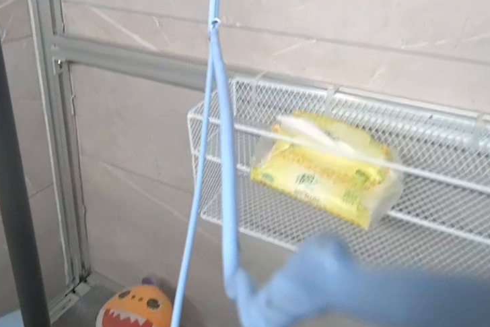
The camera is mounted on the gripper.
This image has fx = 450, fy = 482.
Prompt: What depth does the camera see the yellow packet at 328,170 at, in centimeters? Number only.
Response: 42.4

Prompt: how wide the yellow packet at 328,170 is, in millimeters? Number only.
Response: 89

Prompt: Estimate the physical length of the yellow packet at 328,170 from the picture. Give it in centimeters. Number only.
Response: 12.8

